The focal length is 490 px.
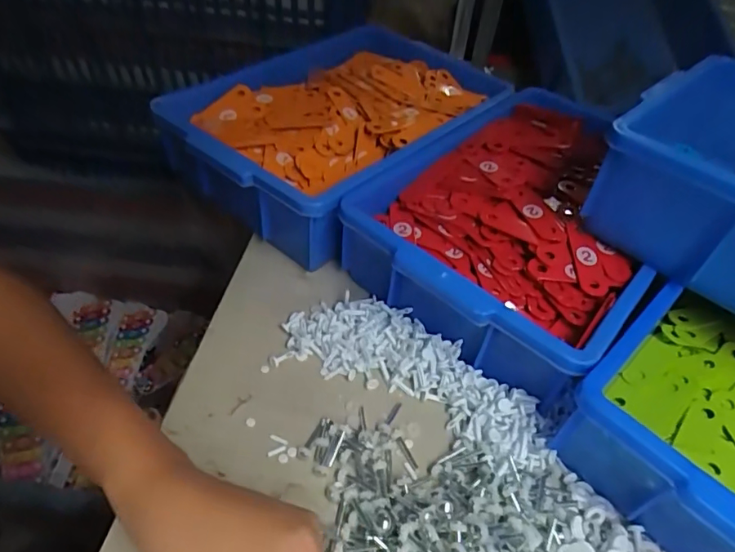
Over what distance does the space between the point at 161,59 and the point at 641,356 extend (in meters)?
0.92

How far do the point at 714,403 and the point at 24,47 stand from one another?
120.5 centimetres

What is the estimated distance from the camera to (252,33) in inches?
32.94

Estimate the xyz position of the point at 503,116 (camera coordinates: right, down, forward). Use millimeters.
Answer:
(156, -183, 565)

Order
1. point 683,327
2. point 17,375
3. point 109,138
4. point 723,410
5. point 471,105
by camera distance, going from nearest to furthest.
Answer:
point 17,375, point 723,410, point 683,327, point 471,105, point 109,138

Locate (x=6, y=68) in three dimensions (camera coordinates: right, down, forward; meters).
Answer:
(-0.725, -0.417, 0.991)

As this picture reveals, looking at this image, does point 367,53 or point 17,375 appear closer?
point 17,375

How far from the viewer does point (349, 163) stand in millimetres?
506

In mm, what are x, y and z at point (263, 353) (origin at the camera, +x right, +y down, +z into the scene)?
(-91, 68, 430)

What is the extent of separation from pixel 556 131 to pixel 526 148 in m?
0.08

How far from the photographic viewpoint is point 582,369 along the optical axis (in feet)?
1.12

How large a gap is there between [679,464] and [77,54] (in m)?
1.10

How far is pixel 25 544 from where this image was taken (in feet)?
1.33

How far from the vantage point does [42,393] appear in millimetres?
310

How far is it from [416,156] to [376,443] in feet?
0.92

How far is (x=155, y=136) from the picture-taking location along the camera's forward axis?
1.04 metres

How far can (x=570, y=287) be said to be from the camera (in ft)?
1.34

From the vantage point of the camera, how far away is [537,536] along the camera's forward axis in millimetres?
333

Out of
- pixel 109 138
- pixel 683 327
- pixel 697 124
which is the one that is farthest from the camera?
pixel 109 138

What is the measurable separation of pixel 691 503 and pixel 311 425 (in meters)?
0.25

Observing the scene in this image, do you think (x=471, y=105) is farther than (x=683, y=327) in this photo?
Yes

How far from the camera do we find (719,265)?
1.178 ft

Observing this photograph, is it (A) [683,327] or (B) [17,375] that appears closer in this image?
(B) [17,375]
